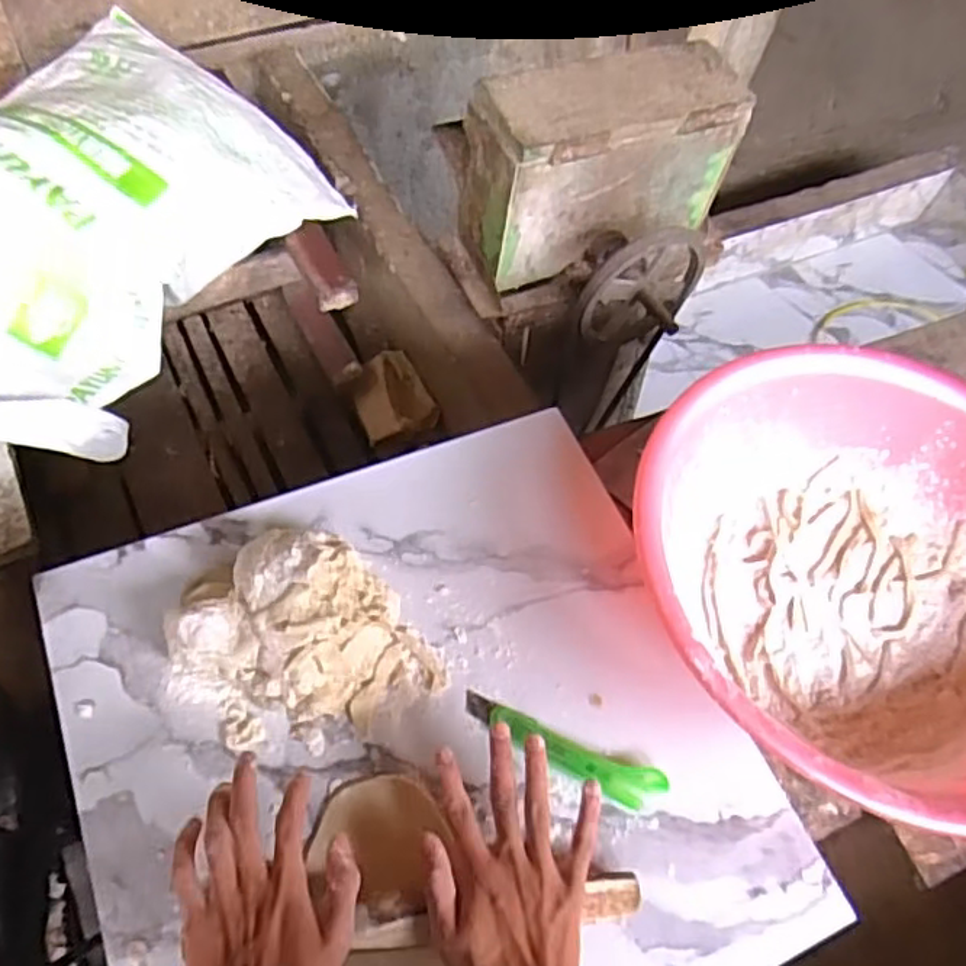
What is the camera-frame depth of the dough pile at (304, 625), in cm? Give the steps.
Opposite edges: (178, 700), (370, 564)
True span across the line of sight ≈ 18.2 cm
Span in pixels = √((370 - 178)² + (700 - 564)²) = 235 px
Focal length ≈ 810 px
Distance from the camera = focal length × true span / span in pixels = 810 × 18.2 / 235 = 62.7 cm
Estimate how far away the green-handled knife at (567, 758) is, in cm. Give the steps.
Opposite edges: (465, 708), (667, 792)
True span across the line of sight ≈ 17.0 cm
Span in pixels = √((667 - 465)² + (792 - 708)²) = 219 px
Distance from the camera = focal length × true span / span in pixels = 810 × 17.0 / 219 = 62.9 cm
